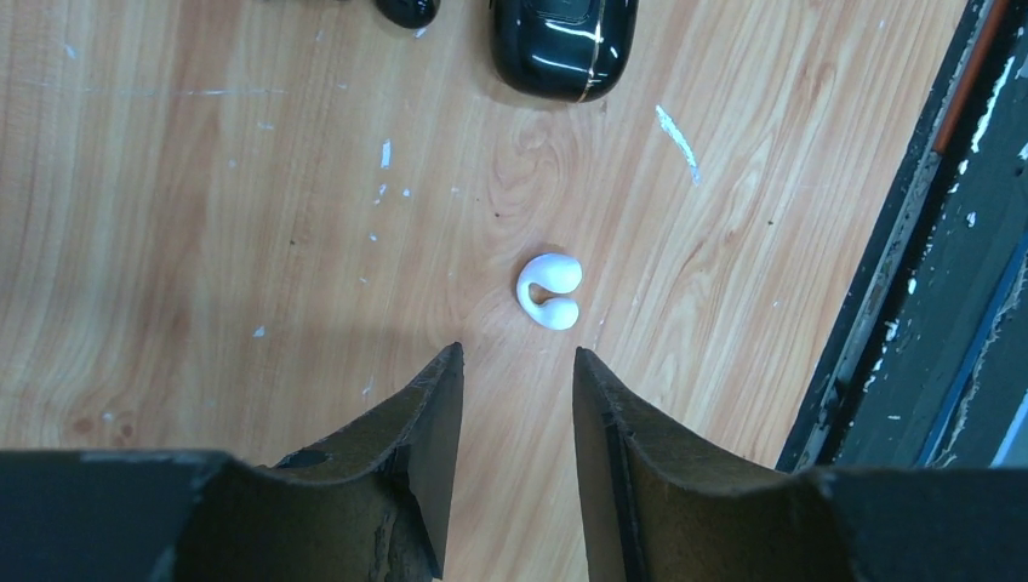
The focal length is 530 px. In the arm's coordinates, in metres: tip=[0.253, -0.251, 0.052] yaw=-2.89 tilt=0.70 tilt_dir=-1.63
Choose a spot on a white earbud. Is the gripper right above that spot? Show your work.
White earbud: at (550, 272)
Spot straight below the gripper: (487, 316)
Offset right in the picture ≈ 0.021 m
Offset up in the picture ≈ 0.017 m
Picture right, in the arm's axes = (cos(yaw), sin(yaw)) = (cos(-2.89), sin(-2.89)) = (-0.969, -0.249)
Picture up, in the arm's axes = (-sin(yaw), cos(yaw)) = (0.249, -0.969)
Move = offset right * picture right + offset up * picture up = 0.021 * (-0.969, -0.249) + 0.017 * (0.249, -0.969) = (-0.016, -0.022) m
New position = tip + move = (0.253, -0.251) + (-0.016, -0.022) = (0.237, -0.273) m
Length of the move = sqrt((-0.016)^2 + (-0.022)^2) = 0.027 m
Lined up (within 0.02 m)? 0.027 >= 0.02, so no
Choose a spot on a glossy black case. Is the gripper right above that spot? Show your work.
Glossy black case: at (561, 39)
Spot straight below the gripper: (487, 316)
Offset right in the picture ≈ 0.017 m
Offset up in the picture ≈ 0.090 m
Picture right, in the arm's axes = (cos(yaw), sin(yaw)) = (cos(-2.89), sin(-2.89)) = (-0.969, -0.249)
Picture up, in the arm's axes = (-sin(yaw), cos(yaw)) = (0.249, -0.969)
Move = offset right * picture right + offset up * picture up = 0.017 * (-0.969, -0.249) + 0.090 * (0.249, -0.969) = (0.006, -0.091) m
New position = tip + move = (0.253, -0.251) + (0.006, -0.091) = (0.259, -0.342) m
Length of the move = sqrt(0.006^2 + (-0.091)^2) = 0.091 m
Lined up (within 0.02 m)? 0.091 >= 0.02, so no
